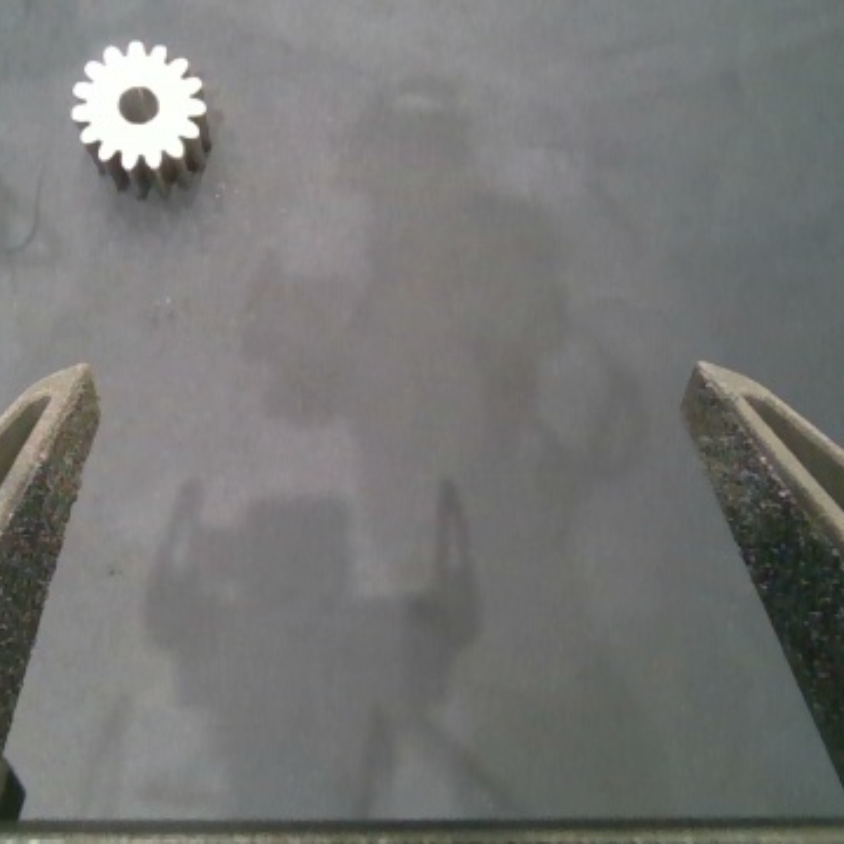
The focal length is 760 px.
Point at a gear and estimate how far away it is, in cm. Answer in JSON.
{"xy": [139, 113], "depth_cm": 29.9}
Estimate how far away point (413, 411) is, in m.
0.312
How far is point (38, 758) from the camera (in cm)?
29.3
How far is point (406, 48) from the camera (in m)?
0.325
